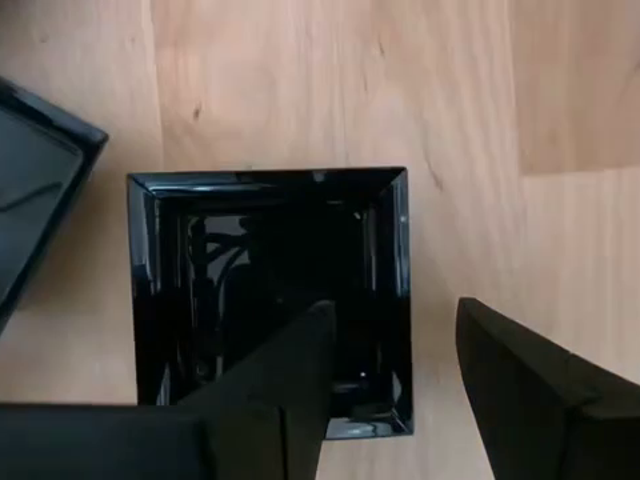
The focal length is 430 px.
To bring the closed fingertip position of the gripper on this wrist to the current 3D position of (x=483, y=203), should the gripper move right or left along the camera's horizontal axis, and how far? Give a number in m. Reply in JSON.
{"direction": "right", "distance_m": 0.025}

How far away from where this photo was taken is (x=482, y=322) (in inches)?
3.37

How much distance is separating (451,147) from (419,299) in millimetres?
41

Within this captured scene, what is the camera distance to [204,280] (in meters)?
0.108

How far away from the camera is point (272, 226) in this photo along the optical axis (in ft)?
0.352

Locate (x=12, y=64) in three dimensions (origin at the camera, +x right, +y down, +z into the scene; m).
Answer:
(-0.076, -0.044, 0.111)

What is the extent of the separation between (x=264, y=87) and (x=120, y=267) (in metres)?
0.059

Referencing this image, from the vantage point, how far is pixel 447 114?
11.1 cm

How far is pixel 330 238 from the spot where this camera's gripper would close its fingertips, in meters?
0.025

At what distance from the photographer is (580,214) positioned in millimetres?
111

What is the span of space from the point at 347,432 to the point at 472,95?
0.301 ft

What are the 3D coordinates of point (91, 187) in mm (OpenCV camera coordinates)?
(-57, -13, 112)

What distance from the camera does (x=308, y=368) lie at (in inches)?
2.92

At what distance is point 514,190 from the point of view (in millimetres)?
111

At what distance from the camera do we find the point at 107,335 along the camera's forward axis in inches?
4.42

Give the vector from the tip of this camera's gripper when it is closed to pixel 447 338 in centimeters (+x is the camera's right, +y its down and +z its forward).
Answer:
(1.6, 0.7, 0.4)

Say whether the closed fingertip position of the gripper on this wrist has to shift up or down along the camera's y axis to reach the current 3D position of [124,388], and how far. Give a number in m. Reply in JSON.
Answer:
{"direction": "down", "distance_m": 0.019}

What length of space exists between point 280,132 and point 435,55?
0.149ft

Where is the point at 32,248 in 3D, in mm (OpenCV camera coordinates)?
(-64, 2, 100)

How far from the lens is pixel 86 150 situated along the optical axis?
0.327ft

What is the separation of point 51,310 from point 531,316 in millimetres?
125

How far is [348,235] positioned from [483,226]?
37 mm
